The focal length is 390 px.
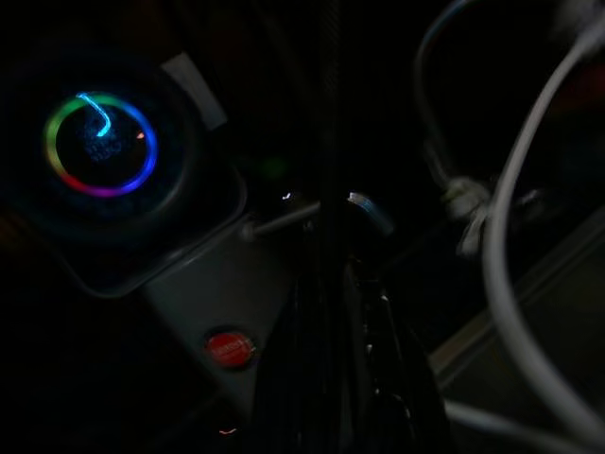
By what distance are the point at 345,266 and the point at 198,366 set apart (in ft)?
0.890

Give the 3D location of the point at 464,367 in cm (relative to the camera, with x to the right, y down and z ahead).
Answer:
(17.6, 15.7, 42.1)

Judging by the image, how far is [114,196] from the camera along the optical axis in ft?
0.987

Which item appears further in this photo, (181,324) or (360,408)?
(181,324)

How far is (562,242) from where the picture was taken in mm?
472

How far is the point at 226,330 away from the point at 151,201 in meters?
0.119

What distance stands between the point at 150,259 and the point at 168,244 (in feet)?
0.060

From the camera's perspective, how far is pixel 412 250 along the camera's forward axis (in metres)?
0.504

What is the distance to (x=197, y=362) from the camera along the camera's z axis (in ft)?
1.062

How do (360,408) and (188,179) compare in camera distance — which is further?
(188,179)

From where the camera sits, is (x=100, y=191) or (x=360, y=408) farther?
(x=100, y=191)

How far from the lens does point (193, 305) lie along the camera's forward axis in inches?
12.10

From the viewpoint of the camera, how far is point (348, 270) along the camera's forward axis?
9.2 centimetres

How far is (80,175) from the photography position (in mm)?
296

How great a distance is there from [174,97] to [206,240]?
0.111 metres

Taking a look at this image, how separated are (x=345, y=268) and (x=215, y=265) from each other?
0.227 metres

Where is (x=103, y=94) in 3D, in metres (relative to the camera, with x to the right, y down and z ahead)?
(-0.150, -0.097, 0.286)

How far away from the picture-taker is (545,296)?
451mm

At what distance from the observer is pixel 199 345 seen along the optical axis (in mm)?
315

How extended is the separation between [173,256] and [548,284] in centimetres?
42.3

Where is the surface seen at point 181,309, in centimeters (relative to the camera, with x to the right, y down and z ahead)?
(-9.8, 6.8, 30.7)
